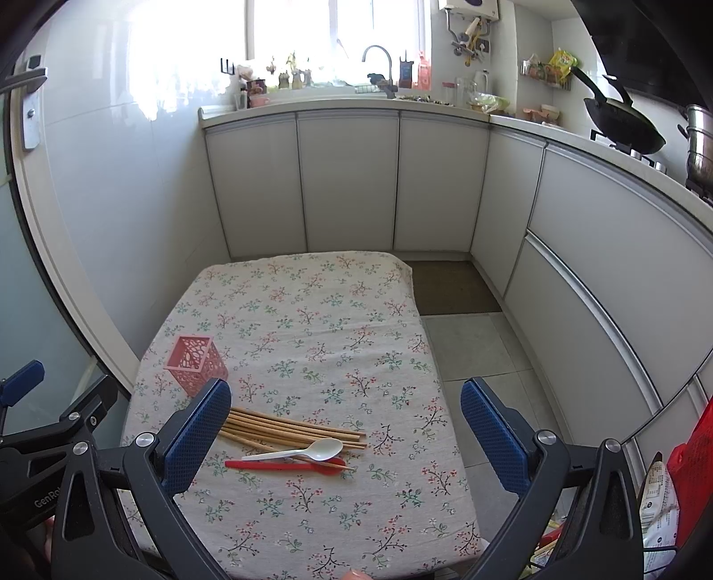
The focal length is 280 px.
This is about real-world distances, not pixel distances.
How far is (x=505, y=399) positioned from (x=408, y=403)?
0.540 metres

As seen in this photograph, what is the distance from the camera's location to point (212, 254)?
3.592 ft

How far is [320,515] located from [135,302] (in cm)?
70.5

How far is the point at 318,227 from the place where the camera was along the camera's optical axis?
1.204 metres

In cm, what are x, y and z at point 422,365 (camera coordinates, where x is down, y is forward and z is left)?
(12.1, 49.7, -14.1)

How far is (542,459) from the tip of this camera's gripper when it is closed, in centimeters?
9.3

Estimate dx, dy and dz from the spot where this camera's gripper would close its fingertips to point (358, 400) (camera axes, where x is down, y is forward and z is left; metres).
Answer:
(0.134, 0.319, -0.015)

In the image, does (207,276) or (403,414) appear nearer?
(403,414)

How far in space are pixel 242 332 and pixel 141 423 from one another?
1.006ft

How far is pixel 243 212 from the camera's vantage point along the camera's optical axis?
1139 mm

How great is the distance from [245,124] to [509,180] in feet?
3.496

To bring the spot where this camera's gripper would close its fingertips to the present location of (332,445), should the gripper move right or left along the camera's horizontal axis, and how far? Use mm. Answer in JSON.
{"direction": "left", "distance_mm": 25}

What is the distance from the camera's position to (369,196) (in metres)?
1.113

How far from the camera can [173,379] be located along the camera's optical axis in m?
0.465

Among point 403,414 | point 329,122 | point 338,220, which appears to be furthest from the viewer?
point 338,220

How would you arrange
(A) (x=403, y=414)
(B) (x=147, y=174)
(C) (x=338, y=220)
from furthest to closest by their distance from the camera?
(C) (x=338, y=220)
(B) (x=147, y=174)
(A) (x=403, y=414)

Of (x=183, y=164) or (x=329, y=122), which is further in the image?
(x=329, y=122)

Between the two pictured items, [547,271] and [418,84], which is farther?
[418,84]

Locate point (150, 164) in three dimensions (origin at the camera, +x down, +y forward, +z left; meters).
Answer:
(-0.422, 0.600, 0.610)

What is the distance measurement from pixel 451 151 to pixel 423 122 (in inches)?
6.95

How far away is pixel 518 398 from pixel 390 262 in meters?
0.630

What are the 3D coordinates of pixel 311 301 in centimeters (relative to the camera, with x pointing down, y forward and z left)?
(0.1, 65.2, 8.9)

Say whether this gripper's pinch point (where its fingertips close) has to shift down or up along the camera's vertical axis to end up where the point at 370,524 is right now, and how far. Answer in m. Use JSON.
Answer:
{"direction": "down", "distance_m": 0.274}

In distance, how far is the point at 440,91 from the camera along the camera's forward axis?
3.879 ft

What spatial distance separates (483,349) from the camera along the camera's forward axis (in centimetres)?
92.4

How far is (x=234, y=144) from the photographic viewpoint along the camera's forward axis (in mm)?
931

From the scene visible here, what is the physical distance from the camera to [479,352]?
91.3cm
